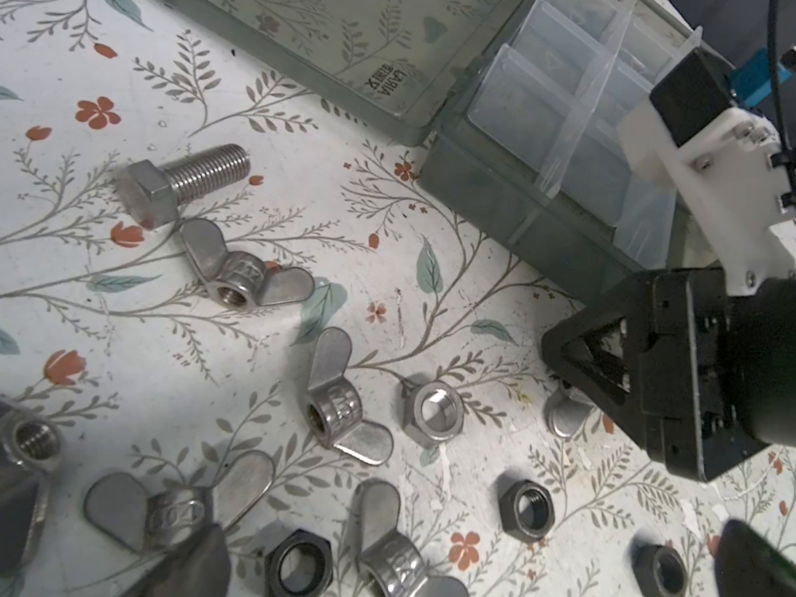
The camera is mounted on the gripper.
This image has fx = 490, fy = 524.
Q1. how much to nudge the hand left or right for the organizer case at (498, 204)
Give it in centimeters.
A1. 1.8 centimeters right.

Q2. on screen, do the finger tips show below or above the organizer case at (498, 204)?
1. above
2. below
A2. 2

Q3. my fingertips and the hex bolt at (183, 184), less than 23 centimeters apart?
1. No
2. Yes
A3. 2

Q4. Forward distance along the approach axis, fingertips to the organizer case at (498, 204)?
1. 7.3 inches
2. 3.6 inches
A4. 1

